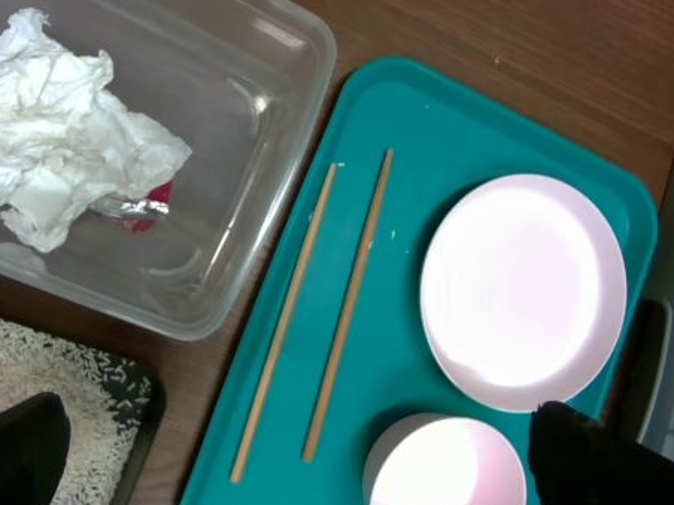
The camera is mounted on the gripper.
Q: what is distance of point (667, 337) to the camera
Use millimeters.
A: Around 411 millimeters
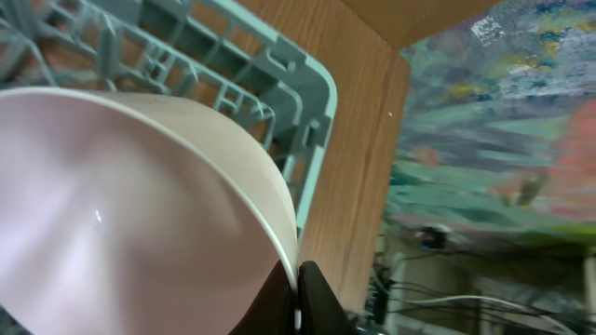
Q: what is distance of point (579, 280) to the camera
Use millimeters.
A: Around 1036 millimeters
